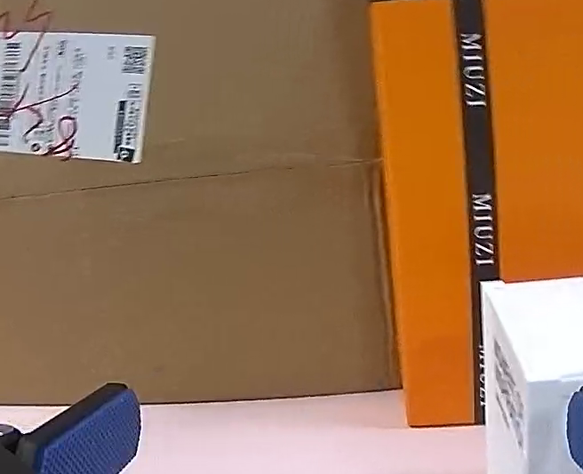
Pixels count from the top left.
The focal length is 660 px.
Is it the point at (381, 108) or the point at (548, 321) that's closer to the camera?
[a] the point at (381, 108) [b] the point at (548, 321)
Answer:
[b] the point at (548, 321)
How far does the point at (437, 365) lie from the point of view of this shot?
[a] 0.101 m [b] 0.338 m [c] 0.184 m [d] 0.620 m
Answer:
[b] 0.338 m
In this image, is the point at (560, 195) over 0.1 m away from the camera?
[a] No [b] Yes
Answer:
[b] Yes
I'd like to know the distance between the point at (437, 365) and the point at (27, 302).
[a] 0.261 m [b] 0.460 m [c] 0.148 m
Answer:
[a] 0.261 m
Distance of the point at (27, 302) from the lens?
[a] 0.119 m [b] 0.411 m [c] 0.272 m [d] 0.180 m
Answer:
[b] 0.411 m
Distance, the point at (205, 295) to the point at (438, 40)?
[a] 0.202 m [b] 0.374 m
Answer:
[a] 0.202 m
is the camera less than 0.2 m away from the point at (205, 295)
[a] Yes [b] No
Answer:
[b] No
